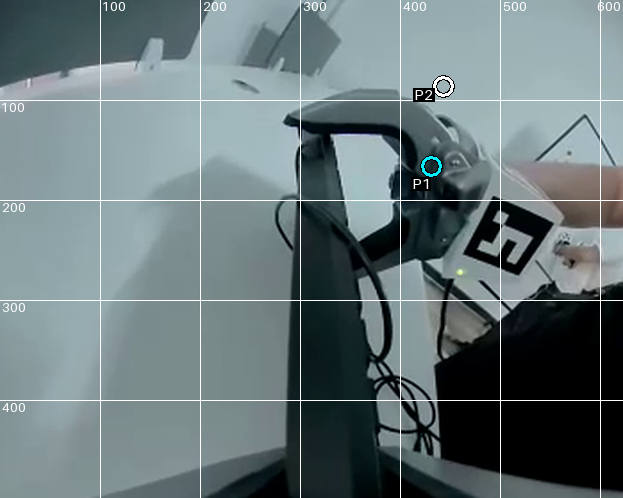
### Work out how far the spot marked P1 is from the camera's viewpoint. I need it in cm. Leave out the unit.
19.2

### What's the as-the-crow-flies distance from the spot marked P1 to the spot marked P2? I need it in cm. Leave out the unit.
180.9

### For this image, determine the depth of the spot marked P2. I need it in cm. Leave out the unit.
153.1

